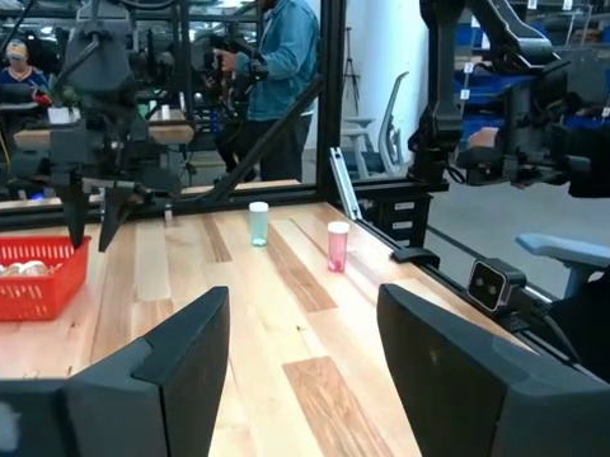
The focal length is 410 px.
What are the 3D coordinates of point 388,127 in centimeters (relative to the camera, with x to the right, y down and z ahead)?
(64.0, -78.9, 329.2)

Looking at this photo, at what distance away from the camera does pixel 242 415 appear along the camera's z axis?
0.985 feet

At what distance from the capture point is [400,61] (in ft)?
10.567

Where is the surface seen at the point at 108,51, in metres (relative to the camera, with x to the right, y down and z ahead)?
(-0.194, -0.175, 0.390)

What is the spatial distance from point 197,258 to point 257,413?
298 millimetres

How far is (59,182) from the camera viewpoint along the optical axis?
0.413 metres

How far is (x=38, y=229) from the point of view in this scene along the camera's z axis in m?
0.648

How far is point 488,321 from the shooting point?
43.1 centimetres

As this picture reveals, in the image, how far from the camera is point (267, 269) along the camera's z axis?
538 mm

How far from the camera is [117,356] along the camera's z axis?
0.217ft

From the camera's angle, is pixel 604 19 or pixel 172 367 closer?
pixel 172 367

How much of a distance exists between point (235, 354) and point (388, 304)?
29.6 cm

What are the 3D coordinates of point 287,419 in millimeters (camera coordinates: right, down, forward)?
(-13, 141, 301)

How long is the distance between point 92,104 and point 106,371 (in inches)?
16.00

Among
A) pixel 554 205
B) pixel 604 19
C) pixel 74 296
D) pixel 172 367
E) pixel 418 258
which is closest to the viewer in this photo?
pixel 172 367

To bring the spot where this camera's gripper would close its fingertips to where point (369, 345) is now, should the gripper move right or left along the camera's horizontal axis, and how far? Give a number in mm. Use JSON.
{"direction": "right", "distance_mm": 59}

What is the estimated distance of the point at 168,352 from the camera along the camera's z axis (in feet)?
0.222

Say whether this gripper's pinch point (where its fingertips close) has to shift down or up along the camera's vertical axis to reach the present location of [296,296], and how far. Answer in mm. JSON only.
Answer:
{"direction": "down", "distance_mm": 58}

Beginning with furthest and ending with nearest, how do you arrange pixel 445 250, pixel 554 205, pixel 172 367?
pixel 554 205, pixel 445 250, pixel 172 367

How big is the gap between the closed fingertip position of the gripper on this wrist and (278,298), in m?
0.364

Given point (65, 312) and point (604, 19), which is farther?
point (604, 19)

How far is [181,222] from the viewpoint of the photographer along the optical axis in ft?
2.283

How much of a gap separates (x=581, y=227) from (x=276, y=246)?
323.5 cm

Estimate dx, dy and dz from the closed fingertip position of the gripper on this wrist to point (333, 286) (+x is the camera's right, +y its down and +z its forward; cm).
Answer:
(3.3, 5.0, 39.2)

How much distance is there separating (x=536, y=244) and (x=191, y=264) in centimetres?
70.9

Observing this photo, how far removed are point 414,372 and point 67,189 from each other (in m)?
0.439

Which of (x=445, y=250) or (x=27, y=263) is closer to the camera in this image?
(x=27, y=263)
